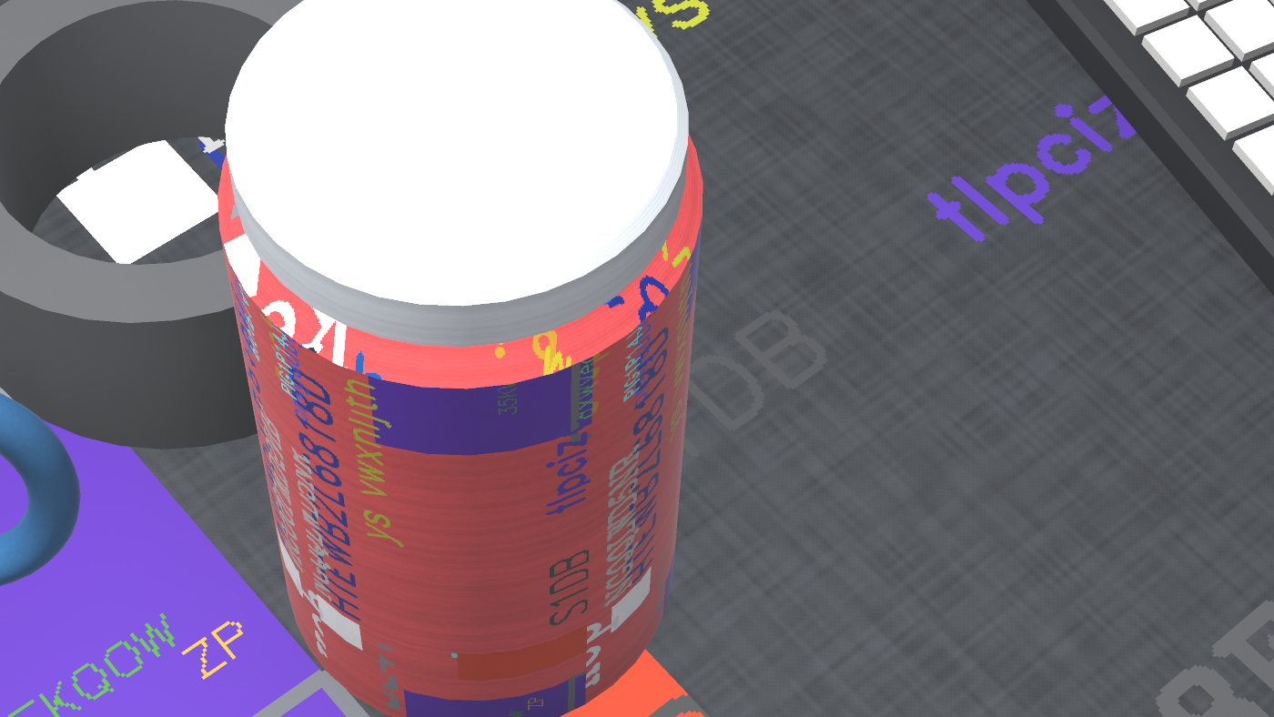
the jar near 467,338 distance to camera ... 37 centimeters
pixel 1224,387 camera distance ... 54 centimeters
pixel 494,164-pixel 874,378 closer to camera ... pixel 494,164
distance from camera to pixel 733,322 ... 55 centimeters
distance the jar near 467,338 to pixel 223,276 ... 13 centimeters
viewer distance to pixel 223,276 ... 49 centimeters
which nearer pixel 265,239 vs pixel 872,696 ... pixel 265,239
